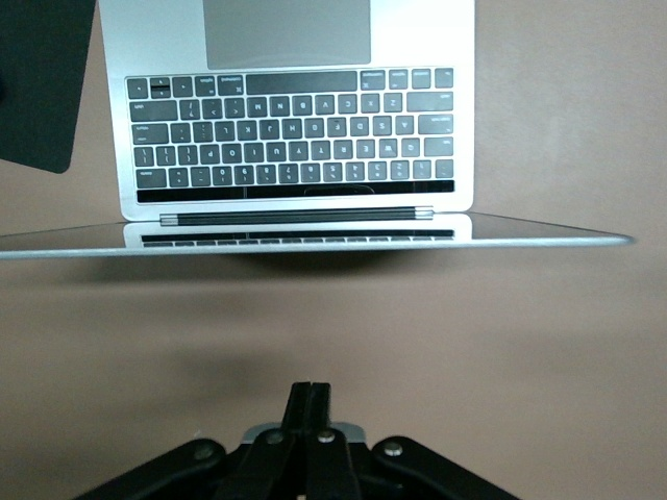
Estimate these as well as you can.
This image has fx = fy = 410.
How far away does the surface at <538, 73> sit from the point where this was shot, in inches?
13.2
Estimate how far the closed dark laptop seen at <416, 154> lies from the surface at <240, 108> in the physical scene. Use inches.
closed dark laptop not found
Find a laptop. Give the pixel, then the depth in inches.
<297, 124>, 13.2 inches
